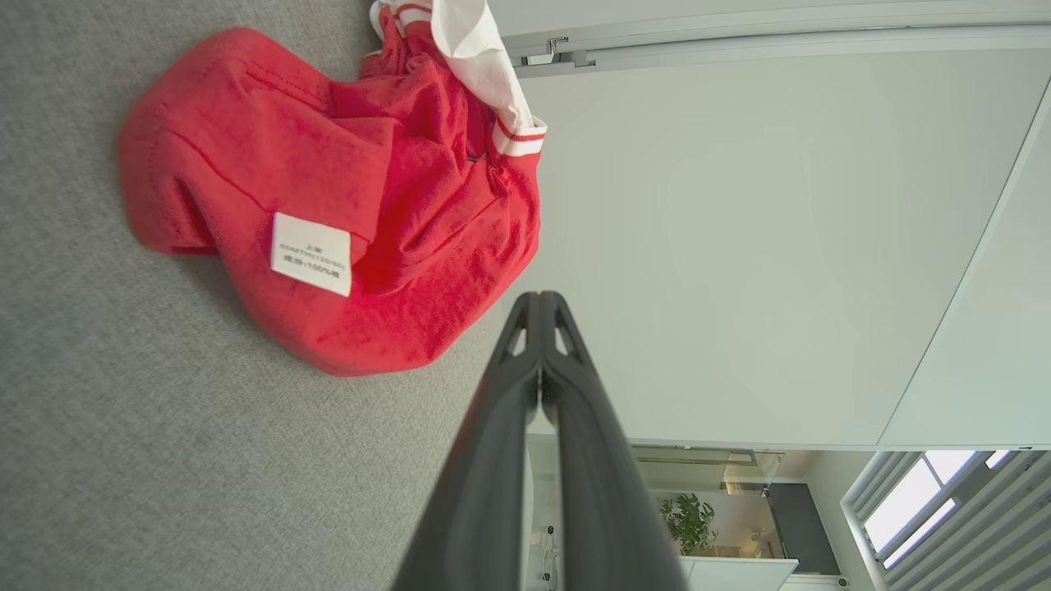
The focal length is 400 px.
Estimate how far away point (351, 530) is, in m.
0.197
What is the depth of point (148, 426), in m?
0.115
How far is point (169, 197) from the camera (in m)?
0.100
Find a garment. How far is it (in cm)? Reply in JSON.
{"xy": [329, 181], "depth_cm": 14.0}
